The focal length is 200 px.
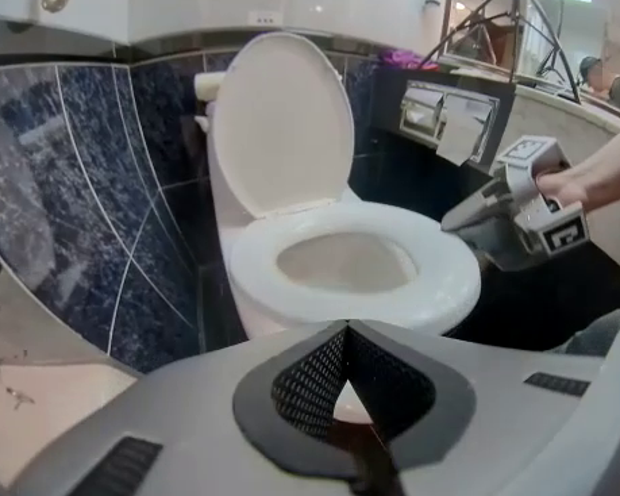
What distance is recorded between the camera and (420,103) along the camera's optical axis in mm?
459

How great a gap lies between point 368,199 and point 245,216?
699 millimetres

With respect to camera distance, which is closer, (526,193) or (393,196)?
(526,193)

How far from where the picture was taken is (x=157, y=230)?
1.910 ft

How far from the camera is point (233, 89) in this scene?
0.362m

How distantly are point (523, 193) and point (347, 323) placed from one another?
24.1cm

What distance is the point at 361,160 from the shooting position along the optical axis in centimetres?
84.0

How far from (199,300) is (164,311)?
31.7 cm

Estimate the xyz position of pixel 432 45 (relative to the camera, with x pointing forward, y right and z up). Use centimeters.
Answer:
(51.7, 50.4, 87.2)

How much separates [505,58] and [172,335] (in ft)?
5.412

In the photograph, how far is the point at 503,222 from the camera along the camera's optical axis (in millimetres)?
193

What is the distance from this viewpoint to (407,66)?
0.452 meters

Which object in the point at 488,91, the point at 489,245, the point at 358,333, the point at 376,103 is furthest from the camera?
the point at 376,103

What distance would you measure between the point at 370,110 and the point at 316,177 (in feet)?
1.490

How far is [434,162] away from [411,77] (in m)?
0.456

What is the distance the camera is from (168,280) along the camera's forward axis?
585 millimetres

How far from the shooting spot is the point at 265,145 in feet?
1.486

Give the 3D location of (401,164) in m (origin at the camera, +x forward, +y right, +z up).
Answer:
(0.931, 0.474, 0.434)

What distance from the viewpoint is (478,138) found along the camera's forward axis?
1.139 ft

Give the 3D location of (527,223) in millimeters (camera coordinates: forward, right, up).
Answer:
(148, 237, 18)

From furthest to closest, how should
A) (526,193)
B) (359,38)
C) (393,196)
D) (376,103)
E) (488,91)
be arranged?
(393,196) > (376,103) > (359,38) > (488,91) > (526,193)

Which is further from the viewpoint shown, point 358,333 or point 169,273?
point 169,273
